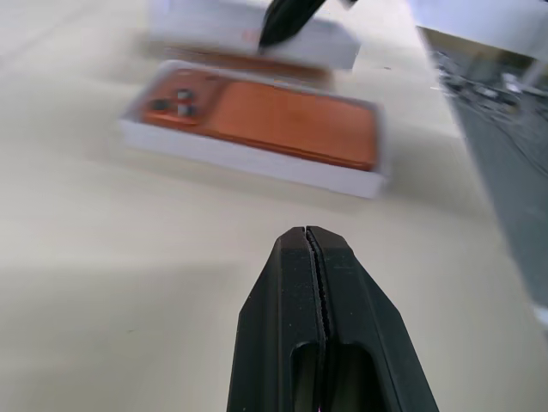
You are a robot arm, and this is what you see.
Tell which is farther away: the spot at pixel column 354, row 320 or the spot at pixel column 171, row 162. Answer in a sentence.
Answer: Of the spot at pixel column 354, row 320 and the spot at pixel column 171, row 162, the one with the larger depth is the spot at pixel column 171, row 162.
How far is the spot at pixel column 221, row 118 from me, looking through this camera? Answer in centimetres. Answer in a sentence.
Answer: The spot at pixel column 221, row 118 is at a depth of 23.0 centimetres.
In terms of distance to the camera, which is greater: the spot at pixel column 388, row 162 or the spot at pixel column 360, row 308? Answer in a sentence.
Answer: Between the spot at pixel column 360, row 308 and the spot at pixel column 388, row 162, the one that lies farther from the camera is the spot at pixel column 388, row 162.
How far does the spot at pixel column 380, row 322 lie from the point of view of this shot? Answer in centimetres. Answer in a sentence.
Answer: Judging by eye, the spot at pixel column 380, row 322 is 6.2 centimetres from the camera.
